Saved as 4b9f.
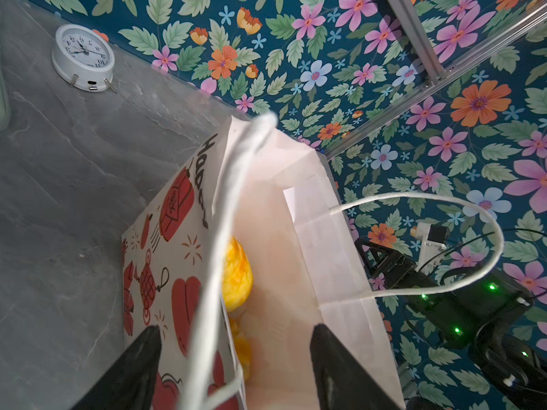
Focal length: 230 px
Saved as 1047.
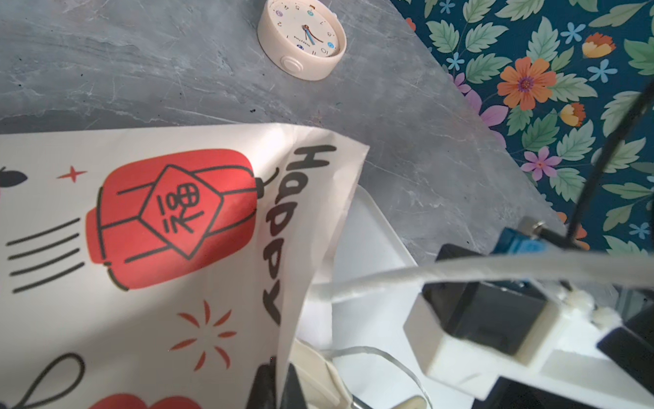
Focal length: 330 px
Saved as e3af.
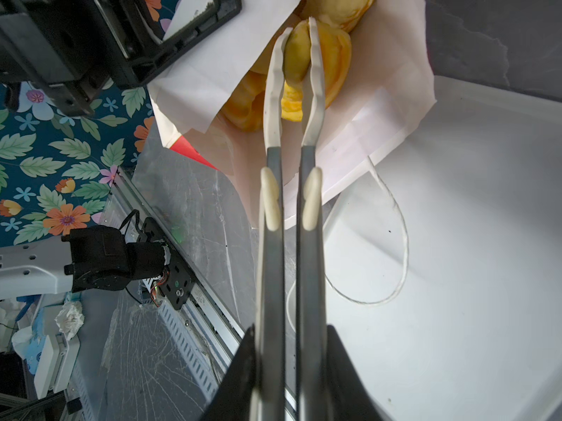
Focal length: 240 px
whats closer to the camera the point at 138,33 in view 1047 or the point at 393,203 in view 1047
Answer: the point at 138,33 in view 1047
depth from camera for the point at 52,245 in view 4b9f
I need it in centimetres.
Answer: approx. 24.3 cm
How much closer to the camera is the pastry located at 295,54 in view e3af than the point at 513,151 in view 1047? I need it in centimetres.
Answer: 58.8 cm
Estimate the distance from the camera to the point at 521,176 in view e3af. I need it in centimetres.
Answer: approx. 19.3 cm
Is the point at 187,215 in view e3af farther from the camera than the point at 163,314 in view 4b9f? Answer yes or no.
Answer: yes
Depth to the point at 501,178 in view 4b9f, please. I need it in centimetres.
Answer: approx. 70.4 cm
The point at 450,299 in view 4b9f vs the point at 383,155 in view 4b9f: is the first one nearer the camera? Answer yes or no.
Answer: yes
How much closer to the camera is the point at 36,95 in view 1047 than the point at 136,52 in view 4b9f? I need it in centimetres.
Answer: 21.6 cm
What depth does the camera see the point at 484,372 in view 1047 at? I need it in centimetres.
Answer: approx. 13.7 cm
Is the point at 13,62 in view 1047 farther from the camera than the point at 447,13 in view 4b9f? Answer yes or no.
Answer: no
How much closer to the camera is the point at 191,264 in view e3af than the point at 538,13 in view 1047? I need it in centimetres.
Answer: 17.3 cm
